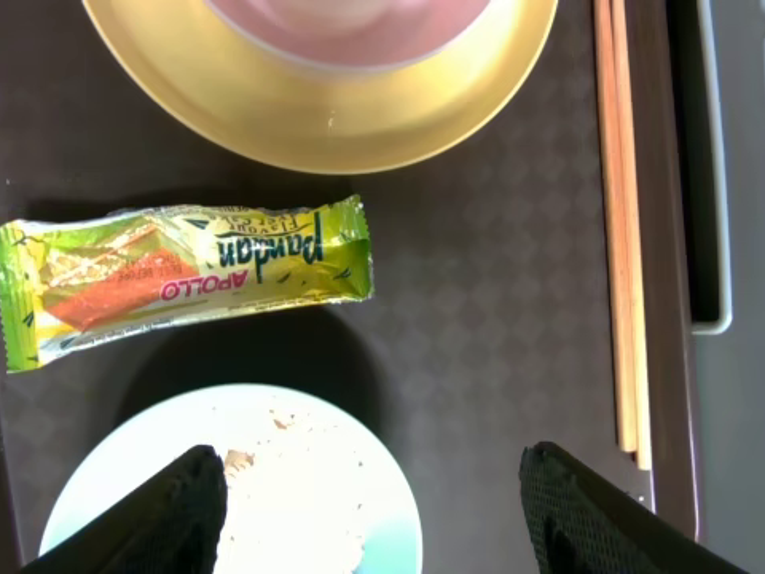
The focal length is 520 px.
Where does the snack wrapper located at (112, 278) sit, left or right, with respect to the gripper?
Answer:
left
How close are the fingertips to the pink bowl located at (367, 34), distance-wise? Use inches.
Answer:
The pink bowl located at (367, 34) is 6in away.
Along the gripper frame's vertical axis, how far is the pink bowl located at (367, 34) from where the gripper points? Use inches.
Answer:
The gripper should go 3in up.
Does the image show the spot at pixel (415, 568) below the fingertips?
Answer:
Yes.
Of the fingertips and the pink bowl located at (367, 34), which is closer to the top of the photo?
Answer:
The pink bowl located at (367, 34) is closer to the top edge than the fingertips.
